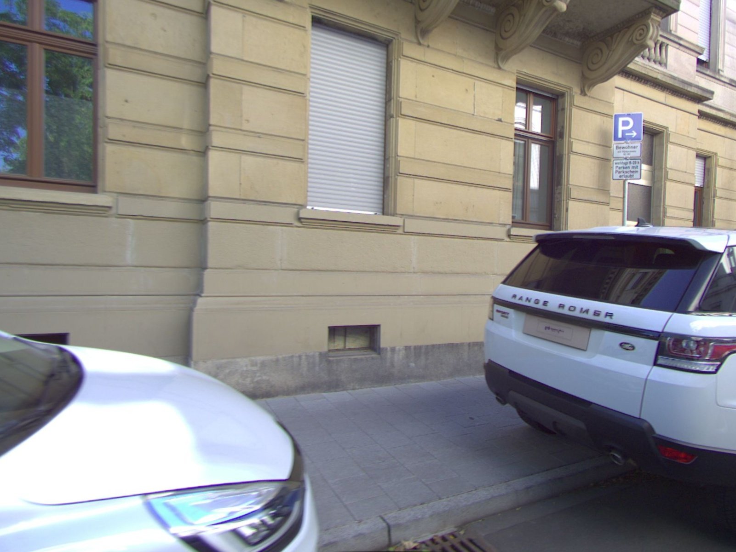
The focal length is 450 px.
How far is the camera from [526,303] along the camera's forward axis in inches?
116

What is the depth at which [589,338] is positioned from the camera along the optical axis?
264 centimetres

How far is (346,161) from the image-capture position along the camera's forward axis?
5.39m

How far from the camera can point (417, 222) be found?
18.2ft

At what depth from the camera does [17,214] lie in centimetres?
417

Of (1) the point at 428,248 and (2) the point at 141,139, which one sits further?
(1) the point at 428,248

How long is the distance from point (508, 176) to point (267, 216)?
3.45 metres

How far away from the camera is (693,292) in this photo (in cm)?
229

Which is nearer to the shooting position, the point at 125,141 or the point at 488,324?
the point at 488,324

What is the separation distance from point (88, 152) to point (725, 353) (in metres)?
5.48

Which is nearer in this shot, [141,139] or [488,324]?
[488,324]

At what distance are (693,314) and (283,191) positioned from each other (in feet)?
12.6

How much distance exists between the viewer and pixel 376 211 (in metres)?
5.67

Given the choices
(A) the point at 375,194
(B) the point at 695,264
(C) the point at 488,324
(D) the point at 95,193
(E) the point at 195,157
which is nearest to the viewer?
(B) the point at 695,264

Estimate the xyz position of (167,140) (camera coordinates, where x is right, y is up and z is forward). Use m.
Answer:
(-2.01, 1.31, 4.68)

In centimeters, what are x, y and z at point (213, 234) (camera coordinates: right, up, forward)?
(-153, 40, 462)

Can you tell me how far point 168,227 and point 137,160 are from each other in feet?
2.20

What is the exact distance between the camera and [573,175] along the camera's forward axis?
6.84 meters

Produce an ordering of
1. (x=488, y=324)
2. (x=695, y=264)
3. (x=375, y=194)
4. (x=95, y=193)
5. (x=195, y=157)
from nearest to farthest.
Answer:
(x=695, y=264)
(x=488, y=324)
(x=95, y=193)
(x=195, y=157)
(x=375, y=194)

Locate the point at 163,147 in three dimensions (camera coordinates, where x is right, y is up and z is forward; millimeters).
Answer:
(-2033, 1233, 4654)

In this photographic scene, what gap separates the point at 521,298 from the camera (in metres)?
3.09

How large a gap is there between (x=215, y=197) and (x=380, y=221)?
6.07 feet

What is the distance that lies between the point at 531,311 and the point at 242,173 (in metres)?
3.14
